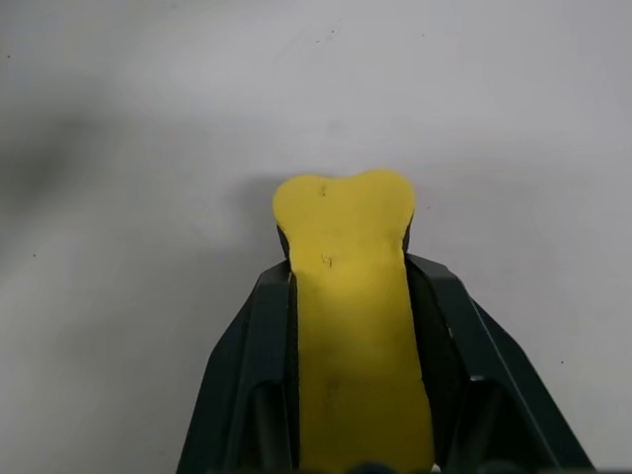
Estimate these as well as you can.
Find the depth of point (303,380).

About 7.7 centimeters.

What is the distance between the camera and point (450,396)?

About 6.4 centimeters.

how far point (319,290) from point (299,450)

About 3.2 centimeters.

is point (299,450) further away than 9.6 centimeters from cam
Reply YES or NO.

NO.

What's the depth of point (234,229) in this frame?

About 12.1 centimeters.

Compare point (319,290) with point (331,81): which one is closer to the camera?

Point (319,290).

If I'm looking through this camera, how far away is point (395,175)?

About 10.2 centimeters.

